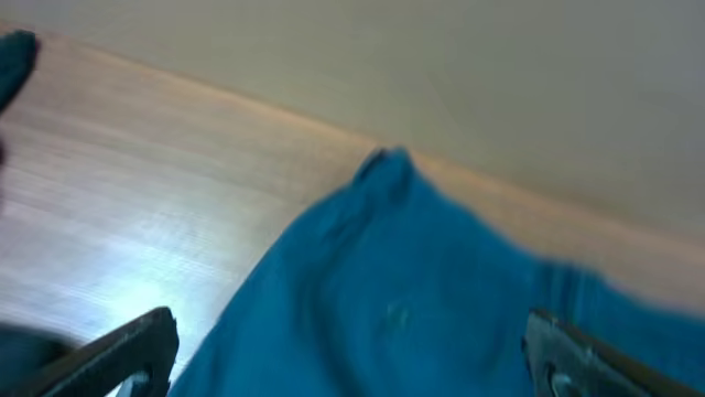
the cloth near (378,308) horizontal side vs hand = right
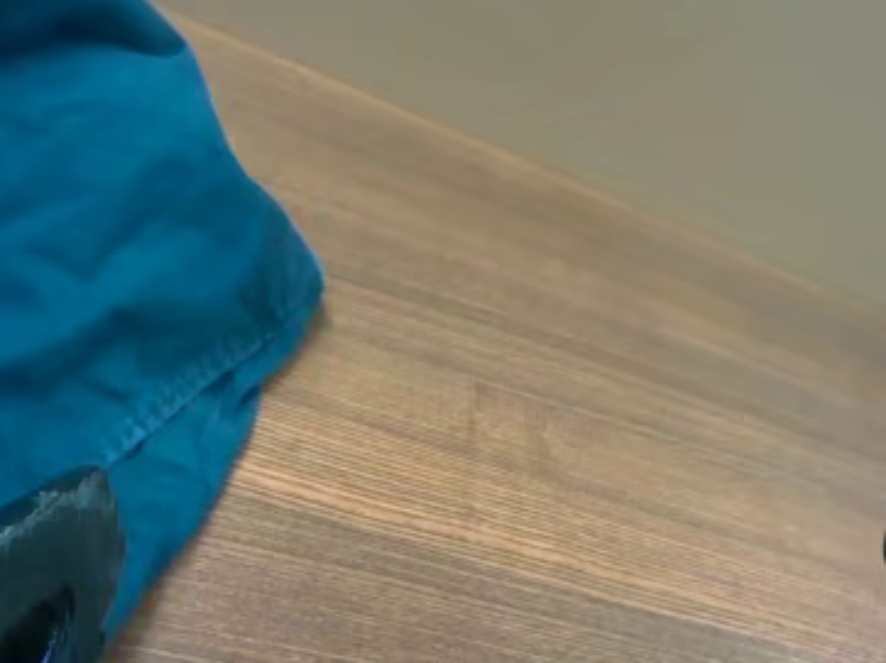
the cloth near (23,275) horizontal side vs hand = left
